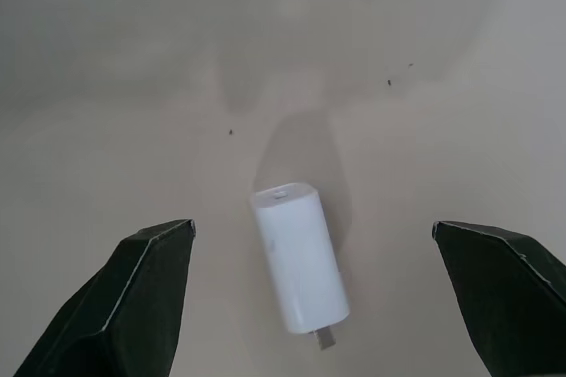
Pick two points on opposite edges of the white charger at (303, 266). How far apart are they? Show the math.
True span ≈ 2.6 cm
Edges: (271, 275), (335, 258)
Apparent span = sqrt((335 - 271)^2 + (275 - 258)^2) = 66 px
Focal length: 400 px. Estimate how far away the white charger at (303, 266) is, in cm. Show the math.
Distance from the camera = focal length * true span / apparent span = 400 * 2.6 / 66 = 15.8 cm
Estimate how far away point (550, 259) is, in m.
0.07
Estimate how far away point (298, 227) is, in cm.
14.7
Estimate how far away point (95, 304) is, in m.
0.06
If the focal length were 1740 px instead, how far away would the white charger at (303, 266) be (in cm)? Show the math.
Distance from the camera = focal length * true span / apparent span = 1740 * 2.6 / 66 = 68.5 cm
